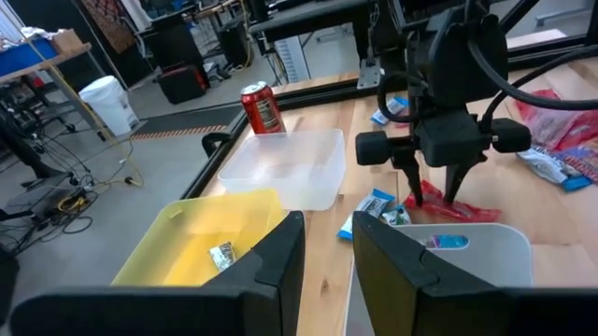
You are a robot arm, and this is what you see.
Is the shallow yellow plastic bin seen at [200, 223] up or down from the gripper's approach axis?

Shift down.

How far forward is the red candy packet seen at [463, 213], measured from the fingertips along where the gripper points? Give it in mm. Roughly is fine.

Something like 229 millimetres.

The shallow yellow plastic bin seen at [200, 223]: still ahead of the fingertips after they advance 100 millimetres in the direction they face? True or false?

True.

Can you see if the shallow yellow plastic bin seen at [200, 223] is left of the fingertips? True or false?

True.

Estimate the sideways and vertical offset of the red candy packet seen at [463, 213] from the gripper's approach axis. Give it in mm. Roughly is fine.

You'd move 185 millimetres to the right and 117 millimetres down.

